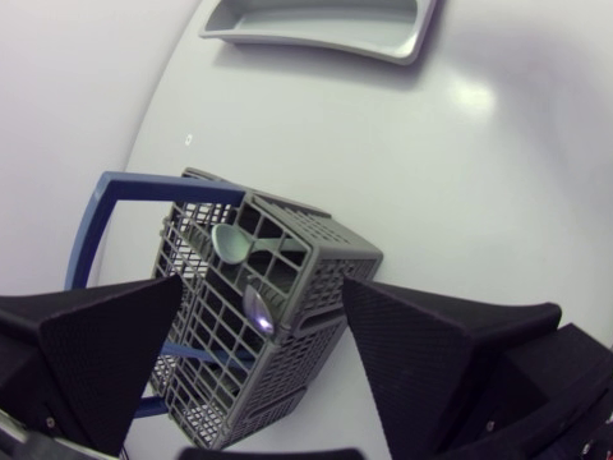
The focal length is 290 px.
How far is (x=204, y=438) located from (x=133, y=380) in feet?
0.635

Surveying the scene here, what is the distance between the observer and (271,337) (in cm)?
16.1

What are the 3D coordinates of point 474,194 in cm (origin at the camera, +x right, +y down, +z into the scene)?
(13.8, -2.6, 20.7)

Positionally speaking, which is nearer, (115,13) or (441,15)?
(441,15)

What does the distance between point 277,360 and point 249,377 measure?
25mm

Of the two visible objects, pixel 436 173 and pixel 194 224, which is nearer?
pixel 194 224

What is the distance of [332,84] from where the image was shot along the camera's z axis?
29.1 cm

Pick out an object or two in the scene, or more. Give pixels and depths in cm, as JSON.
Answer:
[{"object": "grey cutlery basket", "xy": [258, 325], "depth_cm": 15.3}, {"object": "spoon", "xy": [233, 240], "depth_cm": 16.8}]

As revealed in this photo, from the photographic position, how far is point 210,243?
192mm

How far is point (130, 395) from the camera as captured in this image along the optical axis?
6.1 cm

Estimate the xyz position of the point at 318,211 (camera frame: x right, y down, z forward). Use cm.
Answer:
(1.1, -1.6, 25.0)

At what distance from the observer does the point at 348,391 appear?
0.824 feet

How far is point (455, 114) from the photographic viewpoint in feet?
0.709

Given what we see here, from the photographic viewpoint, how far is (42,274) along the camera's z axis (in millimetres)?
536

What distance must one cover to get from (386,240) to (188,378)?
0.204 metres

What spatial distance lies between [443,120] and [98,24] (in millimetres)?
689

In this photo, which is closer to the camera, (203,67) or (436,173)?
(436,173)

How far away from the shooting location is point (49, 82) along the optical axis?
372 mm
